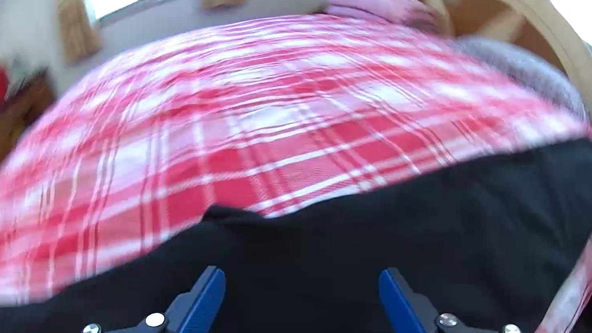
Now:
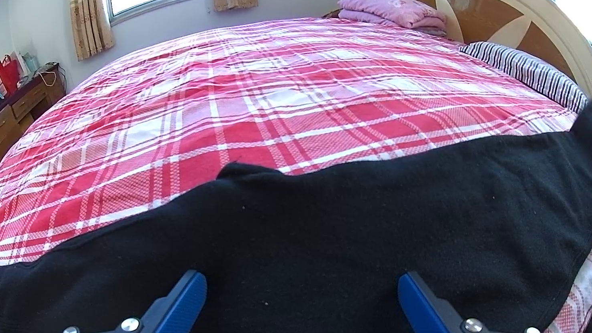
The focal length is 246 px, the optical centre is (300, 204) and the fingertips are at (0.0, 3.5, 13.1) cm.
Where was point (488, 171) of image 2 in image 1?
[469, 197]
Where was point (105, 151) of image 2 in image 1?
[95, 180]
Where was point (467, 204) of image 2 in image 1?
[445, 235]
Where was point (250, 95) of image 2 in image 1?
[234, 114]
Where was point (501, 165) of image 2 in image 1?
[484, 187]
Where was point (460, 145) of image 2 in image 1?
[442, 170]
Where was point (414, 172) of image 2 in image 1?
[391, 206]
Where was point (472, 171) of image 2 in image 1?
[452, 198]
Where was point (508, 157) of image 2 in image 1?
[491, 178]
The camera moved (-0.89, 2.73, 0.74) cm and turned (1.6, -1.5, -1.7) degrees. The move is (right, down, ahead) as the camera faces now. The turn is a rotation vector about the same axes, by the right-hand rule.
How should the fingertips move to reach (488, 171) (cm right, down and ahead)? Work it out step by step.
In image 1: (469, 197)
Lens distortion: too large to triangulate
Depth by eye ~ 14.8 cm
Right of the camera ~ 14.5 cm
Down from the camera ~ -2.5 cm
Offset = (right, down, depth) - fingertips = (14.5, -2.5, 14.8) - (0.0, 3.5, 13.1) = (14.5, -6.0, 1.7) cm
If I closed now, would that point be between the fingertips? no
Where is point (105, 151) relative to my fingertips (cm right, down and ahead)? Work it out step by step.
In image 1: (95, 180)
Lens distortion: too large to triangulate
Depth by eye ~ 19.1 cm
Right of the camera ~ -20.1 cm
Down from the camera ~ -5.5 cm
Offset = (right, down, depth) - fingertips = (-20.1, -5.5, 19.1) - (0.0, 3.5, 13.1) = (-20.1, -9.0, 6.0) cm
If I closed now, would that point be between the fingertips? no
